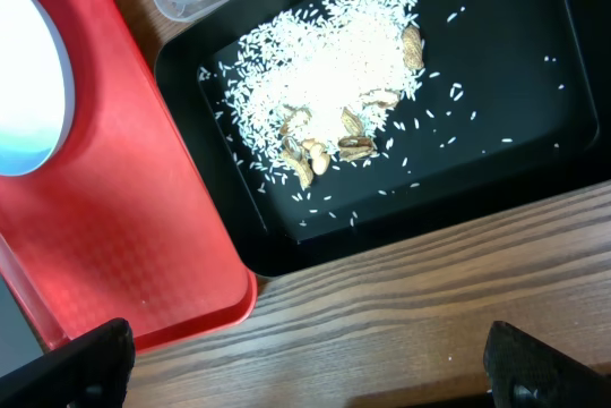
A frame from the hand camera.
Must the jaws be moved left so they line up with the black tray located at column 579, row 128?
No

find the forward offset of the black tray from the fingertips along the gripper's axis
Roughly 16.1 centimeters

